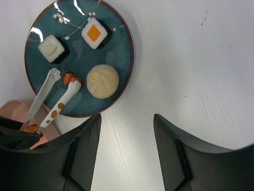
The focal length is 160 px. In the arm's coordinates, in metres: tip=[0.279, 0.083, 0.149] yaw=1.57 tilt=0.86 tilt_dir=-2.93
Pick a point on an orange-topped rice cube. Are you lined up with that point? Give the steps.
Orange-topped rice cube: at (95, 32)
Spot straight below the gripper: (145, 105)
Gap right in the picture ≈ -0.079 m
Gap up in the picture ≈ 0.123 m
Picture right, in the arm's axes = (cos(yaw), sin(yaw)) = (cos(1.57), sin(1.57)) = (0.001, 1.000)
Picture up, in the arm's axes = (-sin(yaw), cos(yaw)) = (-1.000, 0.001)
Move = gap right · picture right + gap up · picture up = -0.079 · (0.001, 1.000) + 0.123 · (-1.000, 0.001) = (-0.123, -0.079) m
Goal = tip + move = (0.279, 0.083) + (-0.123, -0.079) = (0.156, 0.004) m
Distance to move = √((-0.123)² + (-0.079)²) = 0.146 m
Lined up (within 0.02 m)? 0.146 ≥ 0.02, so no
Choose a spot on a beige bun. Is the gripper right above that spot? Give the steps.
Beige bun: at (102, 80)
Spot straight below the gripper: (145, 105)
Gap right in the picture ≈ -0.061 m
Gap up in the picture ≈ 0.041 m
Picture right, in the arm's axes = (cos(yaw), sin(yaw)) = (cos(1.57), sin(1.57)) = (0.001, 1.000)
Picture up, in the arm's axes = (-sin(yaw), cos(yaw)) = (-1.000, 0.001)
Move = gap right · picture right + gap up · picture up = -0.061 · (0.001, 1.000) + 0.041 · (-1.000, 0.001) = (-0.041, -0.061) m
Goal = tip + move = (0.279, 0.083) + (-0.041, -0.061) = (0.238, 0.022) m
Distance to move = √((-0.041)² + (-0.061)²) = 0.073 m
Lined up (within 0.02 m)? 0.073 ≥ 0.02, so no
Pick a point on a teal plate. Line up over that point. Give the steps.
Teal plate: at (119, 51)
Spot straight below the gripper: (145, 105)
Gap right in the picture ≈ -0.043 m
Gap up in the picture ≈ 0.093 m
Picture right, in the arm's axes = (cos(yaw), sin(yaw)) = (cos(1.57), sin(1.57)) = (0.001, 1.000)
Picture up, in the arm's axes = (-sin(yaw), cos(yaw)) = (-1.000, 0.001)
Move = gap right · picture right + gap up · picture up = -0.043 · (0.001, 1.000) + 0.093 · (-1.000, 0.001) = (-0.093, -0.043) m
Goal = tip + move = (0.279, 0.083) + (-0.093, -0.043) = (0.186, 0.040) m
Distance to move = √((-0.093)² + (-0.043)²) = 0.102 m
Lined up to begin with (within 0.02 m)? 0.102 ≥ 0.02, so no
